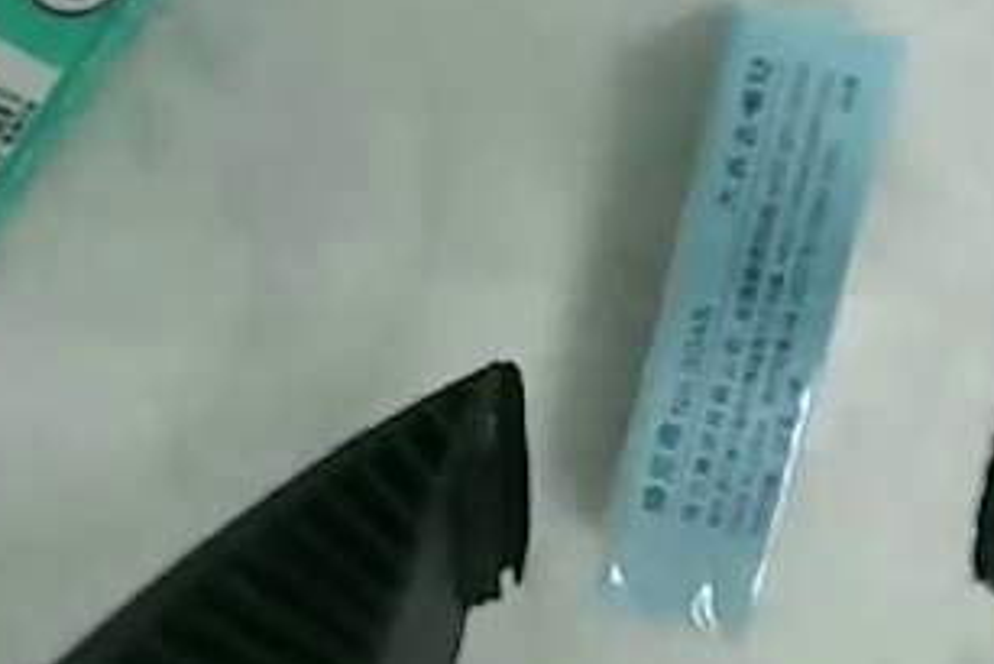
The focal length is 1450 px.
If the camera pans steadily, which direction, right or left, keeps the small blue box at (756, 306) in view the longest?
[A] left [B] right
B
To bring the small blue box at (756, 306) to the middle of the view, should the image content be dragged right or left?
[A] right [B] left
B
